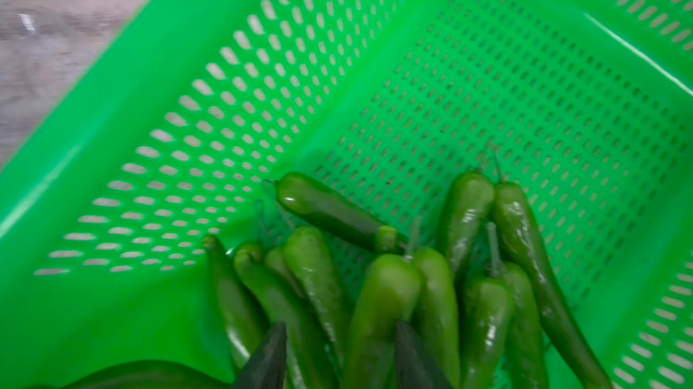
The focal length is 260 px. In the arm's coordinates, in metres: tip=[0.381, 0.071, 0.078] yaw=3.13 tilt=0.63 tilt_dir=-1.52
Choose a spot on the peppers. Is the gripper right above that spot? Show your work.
Peppers: pixel (310, 272)
Going straight down, the gripper lands at: (342, 326)
Error right in the image ~ -0.015 m
Error up in the image ~ 0.021 m
Image right, in the arm's axes = (cos(yaw), sin(yaw)) = (cos(3.13), sin(3.13)) = (-1.000, 0.012)
Image up, in the arm's axes = (-sin(yaw), cos(yaw)) = (-0.012, -1.000)
Move = error right * image right + error up * image up = -0.015 * (-1.000, 0.012) + 0.021 * (-0.012, -1.000) = (0.015, -0.021) m
Target = tip + move = (0.381, 0.071) + (0.015, -0.021) = (0.396, 0.050) m
Distance to move = sqrt(0.015**2 + (-0.021)**2) = 0.026 m
Lined up (within 0.02 m)? 0.026 >= 0.02, so no
